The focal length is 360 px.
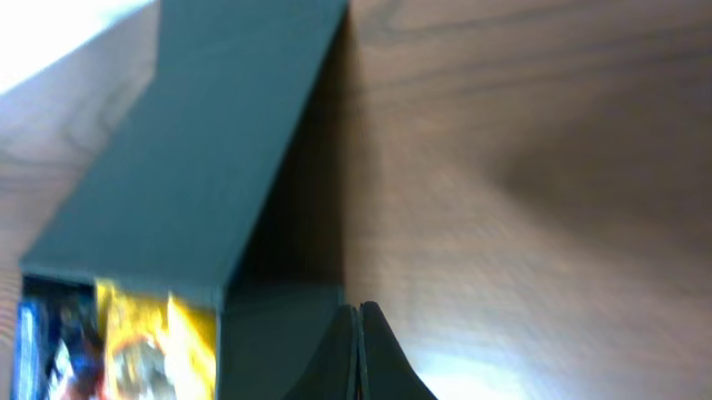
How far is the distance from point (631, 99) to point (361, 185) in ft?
0.40

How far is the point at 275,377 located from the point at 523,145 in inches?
5.42

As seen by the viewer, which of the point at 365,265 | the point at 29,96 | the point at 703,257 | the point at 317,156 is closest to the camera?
the point at 703,257

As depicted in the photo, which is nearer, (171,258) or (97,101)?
(171,258)

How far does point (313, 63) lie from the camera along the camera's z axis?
0.608 ft

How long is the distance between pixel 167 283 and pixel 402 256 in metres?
0.10

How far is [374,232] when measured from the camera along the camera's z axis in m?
0.19

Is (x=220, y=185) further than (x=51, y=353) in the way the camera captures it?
No

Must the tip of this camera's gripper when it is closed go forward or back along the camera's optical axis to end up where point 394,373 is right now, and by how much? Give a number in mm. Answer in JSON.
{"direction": "back", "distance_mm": 32}

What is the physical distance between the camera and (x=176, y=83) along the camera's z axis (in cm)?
26.3

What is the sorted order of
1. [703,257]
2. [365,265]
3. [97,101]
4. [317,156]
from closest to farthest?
[703,257], [365,265], [317,156], [97,101]

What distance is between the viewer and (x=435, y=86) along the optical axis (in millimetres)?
177

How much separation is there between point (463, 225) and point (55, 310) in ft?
0.83

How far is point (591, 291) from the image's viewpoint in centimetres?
13.7

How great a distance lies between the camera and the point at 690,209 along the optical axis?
124mm

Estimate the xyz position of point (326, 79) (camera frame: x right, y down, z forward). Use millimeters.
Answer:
(-15, -70, 213)

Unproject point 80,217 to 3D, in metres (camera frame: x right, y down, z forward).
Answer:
(-0.166, 0.012, 0.218)

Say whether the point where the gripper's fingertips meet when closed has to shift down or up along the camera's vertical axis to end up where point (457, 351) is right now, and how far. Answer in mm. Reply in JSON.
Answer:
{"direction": "down", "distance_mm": 34}

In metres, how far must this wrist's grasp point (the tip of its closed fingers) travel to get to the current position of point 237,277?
0.06

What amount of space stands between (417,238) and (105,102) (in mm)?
354

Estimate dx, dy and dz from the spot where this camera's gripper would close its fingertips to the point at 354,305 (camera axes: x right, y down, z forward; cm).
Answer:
(0.1, 2.1, 9.5)

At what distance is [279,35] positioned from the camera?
0.724 feet

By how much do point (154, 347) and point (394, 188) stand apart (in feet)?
0.47

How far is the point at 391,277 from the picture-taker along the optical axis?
18.1cm

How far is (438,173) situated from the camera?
0.17 metres

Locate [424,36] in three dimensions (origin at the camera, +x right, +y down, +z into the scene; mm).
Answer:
(36, -83, 183)
